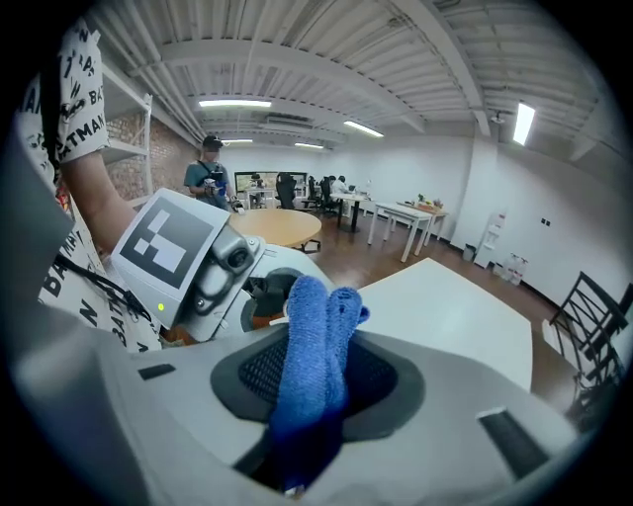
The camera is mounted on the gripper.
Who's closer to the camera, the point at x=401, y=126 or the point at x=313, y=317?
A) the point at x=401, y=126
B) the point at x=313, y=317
B
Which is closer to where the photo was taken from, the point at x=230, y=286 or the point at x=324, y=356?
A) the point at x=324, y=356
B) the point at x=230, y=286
A
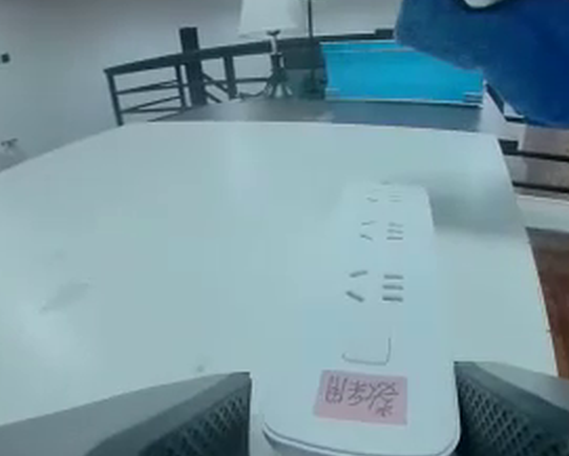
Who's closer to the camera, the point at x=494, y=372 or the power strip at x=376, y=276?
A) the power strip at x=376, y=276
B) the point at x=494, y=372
B
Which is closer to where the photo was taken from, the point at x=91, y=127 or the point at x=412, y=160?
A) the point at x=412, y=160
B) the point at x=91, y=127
A
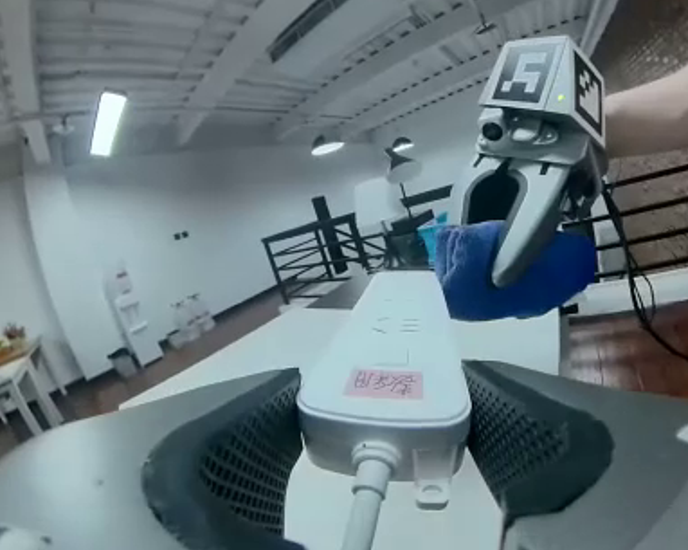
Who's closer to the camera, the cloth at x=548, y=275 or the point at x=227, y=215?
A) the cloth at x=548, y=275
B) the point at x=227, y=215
A
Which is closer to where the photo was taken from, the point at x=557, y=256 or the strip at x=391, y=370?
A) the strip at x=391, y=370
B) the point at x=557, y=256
A
